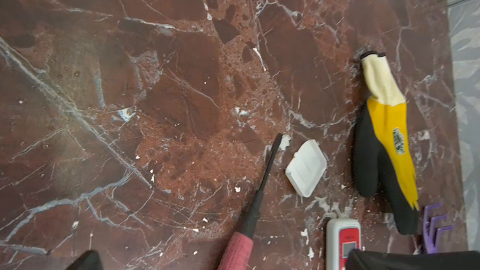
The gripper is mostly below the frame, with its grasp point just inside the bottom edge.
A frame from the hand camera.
> Looking at this photo, what's the depth of the screwdriver at column 231, row 269?
8.9 inches.
> To point my fingers straight at the screwdriver at column 231, row 269, up or down in my image?
Down.
> Need the left-right offset of the white remote at column 342, row 231 wrt the fingertips.
Right: 5.6 inches.
> How far ahead along the tool axis is the white remote at column 342, row 231 from the TCP?
6.3 inches.
